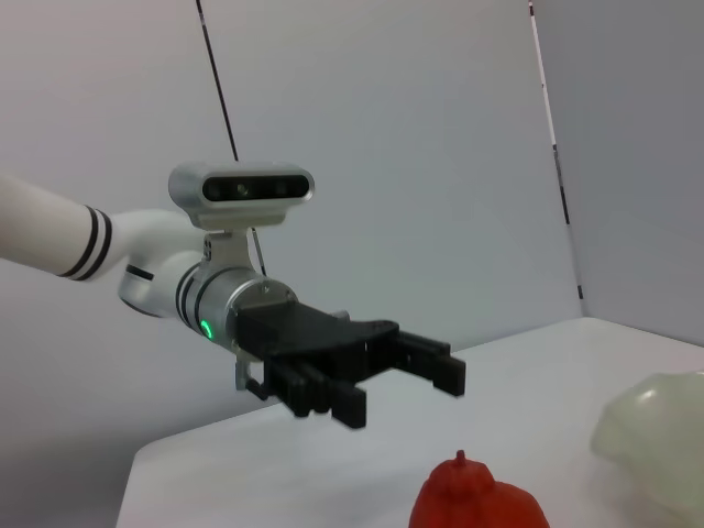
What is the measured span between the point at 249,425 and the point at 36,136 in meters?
0.407

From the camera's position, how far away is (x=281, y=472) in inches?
24.37

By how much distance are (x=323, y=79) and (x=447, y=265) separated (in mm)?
282

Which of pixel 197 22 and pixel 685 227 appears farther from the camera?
pixel 197 22

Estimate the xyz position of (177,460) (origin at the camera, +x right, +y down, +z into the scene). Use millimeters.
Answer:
(-192, 206, 710)

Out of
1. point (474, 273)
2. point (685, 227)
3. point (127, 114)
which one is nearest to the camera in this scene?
point (685, 227)

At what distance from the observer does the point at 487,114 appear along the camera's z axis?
0.854m

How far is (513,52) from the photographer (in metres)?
0.851

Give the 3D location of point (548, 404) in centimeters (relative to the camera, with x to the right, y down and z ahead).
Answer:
(18.1, 13.3, 64.1)

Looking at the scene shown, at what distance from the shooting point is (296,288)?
838mm

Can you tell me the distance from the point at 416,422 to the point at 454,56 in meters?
0.459

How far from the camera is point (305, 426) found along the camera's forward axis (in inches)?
28.44

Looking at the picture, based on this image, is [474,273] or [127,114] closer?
[127,114]

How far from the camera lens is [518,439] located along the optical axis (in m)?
0.579

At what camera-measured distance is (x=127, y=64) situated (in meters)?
0.773

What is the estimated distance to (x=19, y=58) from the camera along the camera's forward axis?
75.1 centimetres

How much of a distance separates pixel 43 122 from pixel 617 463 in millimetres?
685

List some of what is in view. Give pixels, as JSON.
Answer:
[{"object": "orange", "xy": [473, 499]}]
